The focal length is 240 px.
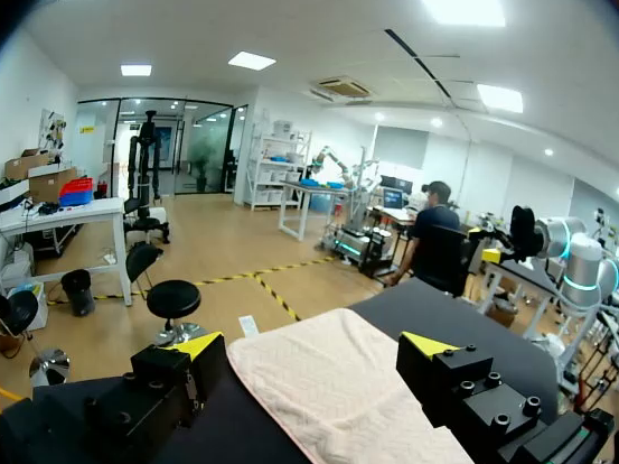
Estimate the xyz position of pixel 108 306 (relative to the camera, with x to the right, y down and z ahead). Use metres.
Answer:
(-1.426, 0.498, 1.159)

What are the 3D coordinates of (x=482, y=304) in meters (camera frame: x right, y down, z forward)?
(1.467, 0.583, 1.538)

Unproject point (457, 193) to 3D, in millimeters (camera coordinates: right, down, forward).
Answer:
(2807, -774, 3855)

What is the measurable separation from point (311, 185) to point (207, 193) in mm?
2578

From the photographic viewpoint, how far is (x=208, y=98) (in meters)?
3.790

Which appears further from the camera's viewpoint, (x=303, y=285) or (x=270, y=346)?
(x=303, y=285)

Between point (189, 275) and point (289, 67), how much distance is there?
283.6 cm

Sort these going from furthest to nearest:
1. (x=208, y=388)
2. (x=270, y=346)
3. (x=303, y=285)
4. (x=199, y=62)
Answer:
1. (x=199, y=62)
2. (x=303, y=285)
3. (x=270, y=346)
4. (x=208, y=388)

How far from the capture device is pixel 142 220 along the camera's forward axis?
2.055 metres

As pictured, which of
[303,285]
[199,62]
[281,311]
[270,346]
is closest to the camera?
[270,346]

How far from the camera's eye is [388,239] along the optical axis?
2736 mm

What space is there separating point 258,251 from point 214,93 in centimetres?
345.8

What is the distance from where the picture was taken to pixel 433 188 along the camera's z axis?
1.762m

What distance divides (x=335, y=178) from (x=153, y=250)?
3.038m

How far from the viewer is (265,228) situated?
3.304 m

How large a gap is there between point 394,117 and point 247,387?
14.512 ft

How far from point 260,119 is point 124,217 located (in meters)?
2.629

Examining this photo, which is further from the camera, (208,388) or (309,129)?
(309,129)

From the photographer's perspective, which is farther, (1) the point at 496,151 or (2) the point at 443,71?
(1) the point at 496,151

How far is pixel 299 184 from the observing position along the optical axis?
3.075 metres

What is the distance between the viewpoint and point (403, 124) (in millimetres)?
4034

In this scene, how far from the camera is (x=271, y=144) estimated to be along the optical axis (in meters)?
3.817

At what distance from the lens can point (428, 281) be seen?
1681mm
